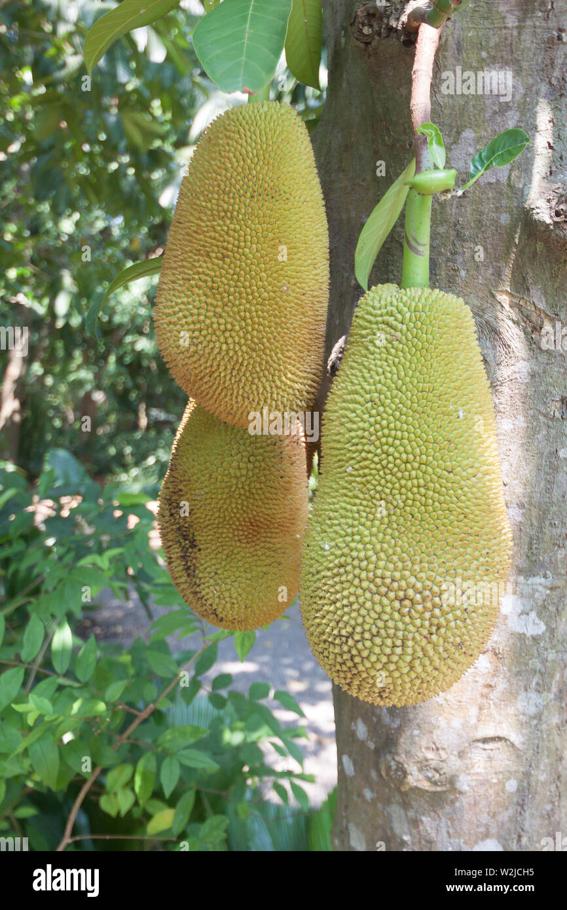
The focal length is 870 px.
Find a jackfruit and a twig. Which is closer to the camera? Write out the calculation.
Jackfruit: at (405, 503), depth ≈ 79.5 cm
Twig: at (116, 746), depth ≈ 152.3 cm
Depths: 79.5 < 152.3
Closer to the camera: jackfruit
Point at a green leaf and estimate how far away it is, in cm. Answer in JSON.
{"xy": [380, 226], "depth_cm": 86.0}
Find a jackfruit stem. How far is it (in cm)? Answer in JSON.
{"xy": [422, 163], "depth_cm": 81.2}
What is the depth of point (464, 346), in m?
0.830
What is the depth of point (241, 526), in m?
1.056
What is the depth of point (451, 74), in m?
0.885
